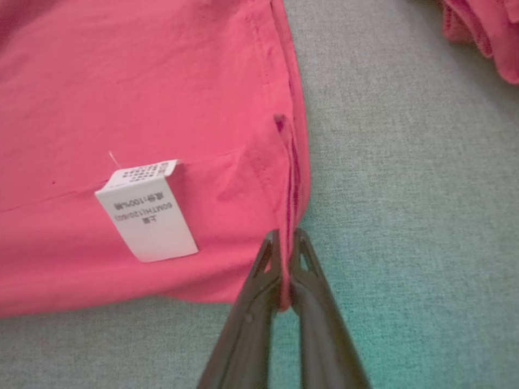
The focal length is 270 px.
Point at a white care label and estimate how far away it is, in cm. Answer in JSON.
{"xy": [147, 214], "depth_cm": 10.2}
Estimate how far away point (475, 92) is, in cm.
15.0
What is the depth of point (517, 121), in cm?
14.2
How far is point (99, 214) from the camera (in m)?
0.119
